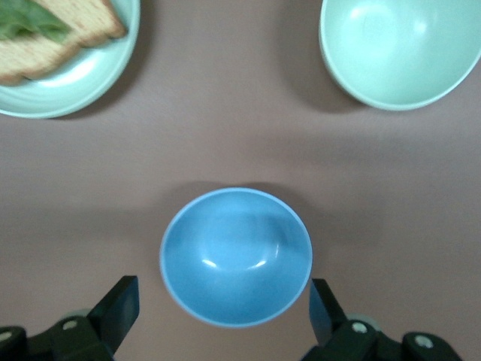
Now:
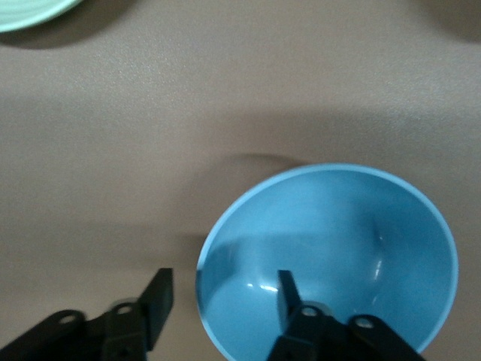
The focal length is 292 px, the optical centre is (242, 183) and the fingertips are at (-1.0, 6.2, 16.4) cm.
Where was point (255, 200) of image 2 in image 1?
[200, 205]
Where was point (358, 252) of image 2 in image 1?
[267, 242]
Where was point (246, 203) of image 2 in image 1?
[194, 206]
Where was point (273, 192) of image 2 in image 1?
[212, 201]
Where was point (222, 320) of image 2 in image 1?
[175, 276]
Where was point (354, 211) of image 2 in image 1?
[262, 217]
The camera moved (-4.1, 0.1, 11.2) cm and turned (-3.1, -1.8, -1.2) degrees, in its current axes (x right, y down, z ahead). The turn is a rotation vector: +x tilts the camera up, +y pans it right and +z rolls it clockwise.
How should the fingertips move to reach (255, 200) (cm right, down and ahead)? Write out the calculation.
Same point in image 1: (200, 205)
Lens distortion: small
Without the rotation = (200, 205) rotated by (3.1, 1.8, 1.2) degrees = (209, 188)
Parallax in x = 209 - 255 = -46 px
Pixels from centre = 209 - 242 = -33 px
Depth = (focal length * move right - pixels from centre * move ahead) / parallax = (292 * (-4.1) - (-33) * 11.2) / (-46) = (-1197.2 - (-369.6)) / (-46) = -827.6 / (-46) = 18.0 cm
Right of the camera = (x - centre x) * depth / focal length = (255 - 242) * 18.0 / 292 = 0.8 cm
Down from the camera = (y - centre y) * depth / focal length = (200 - 183) * 18.0 / 292 = 1.0 cm
From the fingertips = (right, down, depth) - fingertips = (0.8, 1.0, 18.0) - (-1.0, 6.2, 16.4) = (1.8, -5.2, 1.6) cm
Between the fingers? no
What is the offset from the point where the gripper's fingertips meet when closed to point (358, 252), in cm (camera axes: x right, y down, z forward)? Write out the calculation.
Same point in image 1: (267, 242)
Lens distortion: small
Without the rotation = (267, 242) rotated by (3.1, 1.8, 1.2) degrees = (275, 226)
Parallax in x = 275 - 358 = -83 px
Pixels from centre = 275 - 242 = 33 px
Depth = (focal length * move right - pixels from centre * move ahead) / parallax = (292 * (-4.1) - 33 * 11.2) / (-83) = (-1197.2 - 369.6) / (-83) = -1566.8 / (-83) = 18.9 cm
Right of the camera = (x - centre x) * depth / focal length = (358 - 242) * 18.9 / 292 = 7.5 cm
Down from the camera = (y - centre y) * depth / focal length = (252 - 183) * 18.9 / 292 = 4.5 cm
From the fingertips = (right, down, depth) - fingertips = (7.5, 4.5, 18.9) - (-1.0, 6.2, 16.4) = (8.5, -1.7, 2.5) cm
Between the fingers? no
